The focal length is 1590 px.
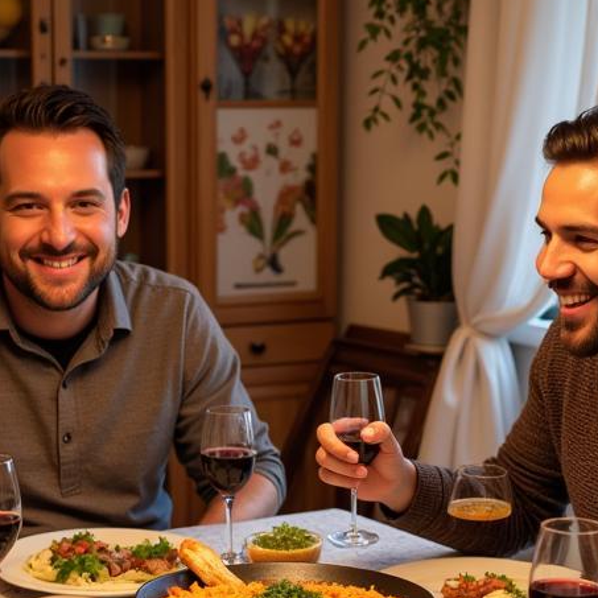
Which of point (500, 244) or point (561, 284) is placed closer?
point (561, 284)

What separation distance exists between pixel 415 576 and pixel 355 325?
2816 millimetres

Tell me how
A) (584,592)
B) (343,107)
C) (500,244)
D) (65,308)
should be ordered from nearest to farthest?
(584,592), (65,308), (500,244), (343,107)

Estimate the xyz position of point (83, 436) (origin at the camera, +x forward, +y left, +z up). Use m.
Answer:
(2.87, 0.39, -0.25)

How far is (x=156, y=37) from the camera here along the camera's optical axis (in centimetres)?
484

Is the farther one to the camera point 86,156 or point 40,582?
point 86,156

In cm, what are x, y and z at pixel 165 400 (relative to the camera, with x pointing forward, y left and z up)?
(297, 25, -19)

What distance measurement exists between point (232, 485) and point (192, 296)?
2.94ft

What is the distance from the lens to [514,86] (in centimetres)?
412

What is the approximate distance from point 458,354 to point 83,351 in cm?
161

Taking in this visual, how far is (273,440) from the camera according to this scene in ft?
16.4

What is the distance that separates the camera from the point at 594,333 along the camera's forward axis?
2378 millimetres

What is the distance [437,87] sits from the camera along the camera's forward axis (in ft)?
15.4

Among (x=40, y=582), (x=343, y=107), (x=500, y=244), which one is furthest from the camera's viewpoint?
(x=343, y=107)

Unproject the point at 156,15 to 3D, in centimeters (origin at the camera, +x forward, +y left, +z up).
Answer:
(484, 43, 85)

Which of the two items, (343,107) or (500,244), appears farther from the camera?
(343,107)

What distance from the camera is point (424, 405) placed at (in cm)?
452

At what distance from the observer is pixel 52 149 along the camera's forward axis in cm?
293

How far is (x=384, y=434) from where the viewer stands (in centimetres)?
234

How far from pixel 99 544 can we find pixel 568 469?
2.45 ft

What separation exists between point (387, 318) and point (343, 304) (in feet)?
0.87

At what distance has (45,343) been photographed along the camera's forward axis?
295 centimetres

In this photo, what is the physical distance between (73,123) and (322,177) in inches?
83.5
